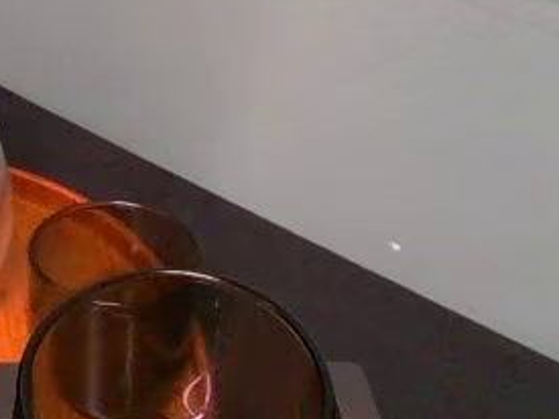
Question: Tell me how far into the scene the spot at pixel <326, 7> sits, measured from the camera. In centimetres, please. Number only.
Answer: 39.9

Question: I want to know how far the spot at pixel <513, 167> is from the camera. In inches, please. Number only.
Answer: 14.8

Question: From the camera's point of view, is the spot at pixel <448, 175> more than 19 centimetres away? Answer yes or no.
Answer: Yes.

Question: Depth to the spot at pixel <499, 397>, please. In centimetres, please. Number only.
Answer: 35.9

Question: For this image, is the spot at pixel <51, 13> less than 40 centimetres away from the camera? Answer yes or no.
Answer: No.

